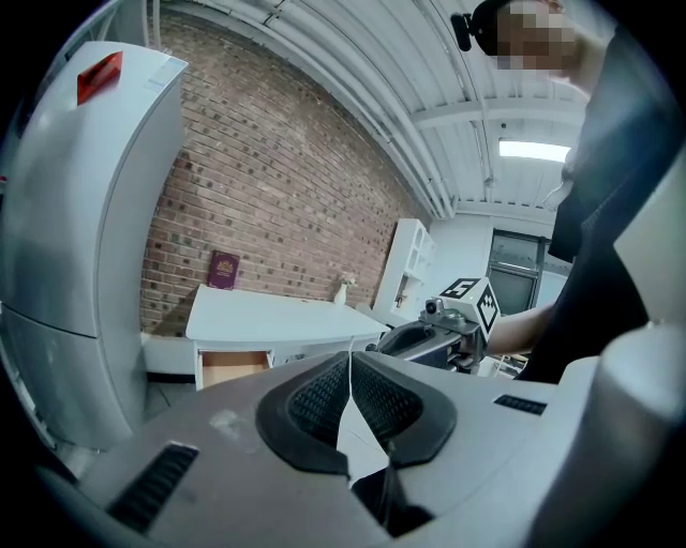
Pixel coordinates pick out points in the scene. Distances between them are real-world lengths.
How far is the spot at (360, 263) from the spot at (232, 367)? 1.423 meters
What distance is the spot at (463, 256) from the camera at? 2.382 meters
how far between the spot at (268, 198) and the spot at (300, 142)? 0.506 meters
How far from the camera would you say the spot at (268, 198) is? 0.961 meters
